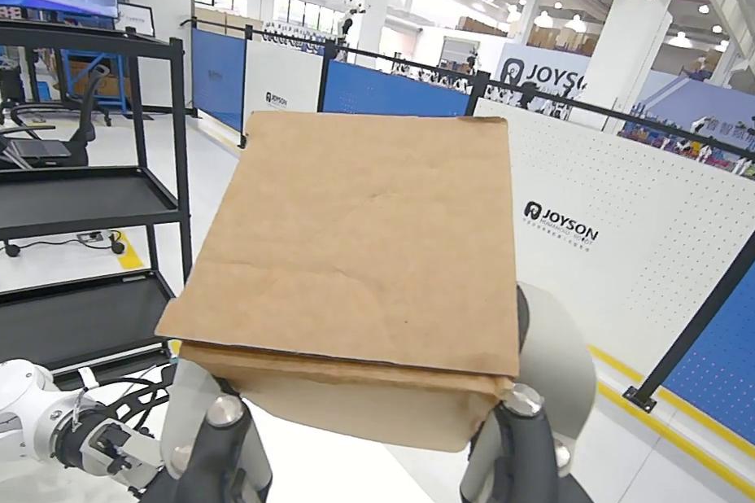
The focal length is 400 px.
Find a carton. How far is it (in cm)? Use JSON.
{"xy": [358, 285], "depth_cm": 9.3}
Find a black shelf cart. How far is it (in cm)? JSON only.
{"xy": [33, 203], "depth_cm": 77.9}
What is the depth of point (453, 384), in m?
0.083
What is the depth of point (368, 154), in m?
0.111
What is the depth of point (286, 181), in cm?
10.8
